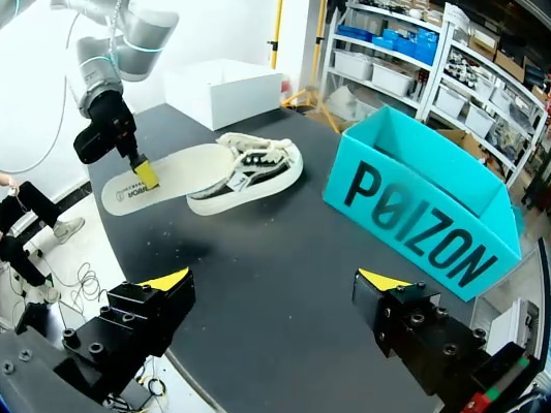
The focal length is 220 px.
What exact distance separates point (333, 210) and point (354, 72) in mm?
2093

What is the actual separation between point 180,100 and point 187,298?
755mm

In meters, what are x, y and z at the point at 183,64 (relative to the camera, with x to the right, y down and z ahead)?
(-0.743, -1.132, 1.368)

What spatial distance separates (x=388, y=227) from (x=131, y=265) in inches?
17.78

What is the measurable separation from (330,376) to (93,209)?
182.4 cm

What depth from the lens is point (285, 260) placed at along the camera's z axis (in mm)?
343

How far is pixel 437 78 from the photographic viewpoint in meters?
1.285

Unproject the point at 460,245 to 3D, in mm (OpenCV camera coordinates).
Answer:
(300, 67, 256)

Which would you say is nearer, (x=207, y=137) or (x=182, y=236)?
(x=182, y=236)

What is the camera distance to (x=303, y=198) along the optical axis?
0.441 meters

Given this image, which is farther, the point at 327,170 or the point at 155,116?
the point at 155,116

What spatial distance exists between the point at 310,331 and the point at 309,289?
2.63 inches

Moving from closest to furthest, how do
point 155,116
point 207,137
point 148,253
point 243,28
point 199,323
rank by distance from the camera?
1. point 199,323
2. point 148,253
3. point 207,137
4. point 155,116
5. point 243,28

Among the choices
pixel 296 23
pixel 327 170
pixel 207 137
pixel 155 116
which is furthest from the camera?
pixel 296 23

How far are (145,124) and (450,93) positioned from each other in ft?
7.255

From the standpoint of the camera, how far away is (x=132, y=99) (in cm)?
126.4

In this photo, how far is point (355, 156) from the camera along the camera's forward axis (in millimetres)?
334

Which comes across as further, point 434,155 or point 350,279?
point 434,155

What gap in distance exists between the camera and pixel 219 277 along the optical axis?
0.314 meters

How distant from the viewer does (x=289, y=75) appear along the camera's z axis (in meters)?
2.122

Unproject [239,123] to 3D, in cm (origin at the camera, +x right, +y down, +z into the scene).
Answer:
(-11.4, -26.0, 64.5)

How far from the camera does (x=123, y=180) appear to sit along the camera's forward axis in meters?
0.270

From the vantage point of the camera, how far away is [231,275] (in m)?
0.318
